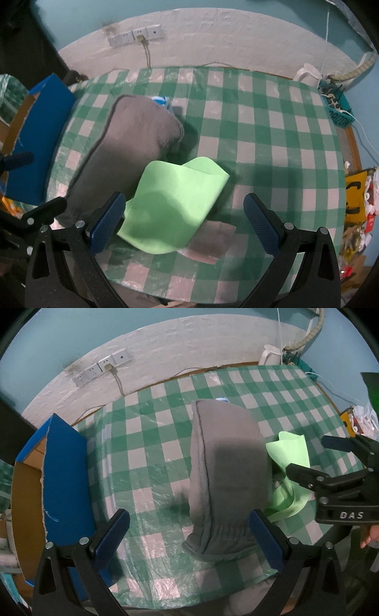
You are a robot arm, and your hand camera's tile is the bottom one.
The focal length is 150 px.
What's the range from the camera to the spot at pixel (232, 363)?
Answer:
769 mm
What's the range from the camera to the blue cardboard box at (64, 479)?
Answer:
166 mm
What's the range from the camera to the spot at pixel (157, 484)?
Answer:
217 mm
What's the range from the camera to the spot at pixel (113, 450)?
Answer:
229 mm
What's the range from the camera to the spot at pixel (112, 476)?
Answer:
212 mm
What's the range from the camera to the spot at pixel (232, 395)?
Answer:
268 mm
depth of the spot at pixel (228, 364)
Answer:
770 mm
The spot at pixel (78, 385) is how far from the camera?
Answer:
535 mm
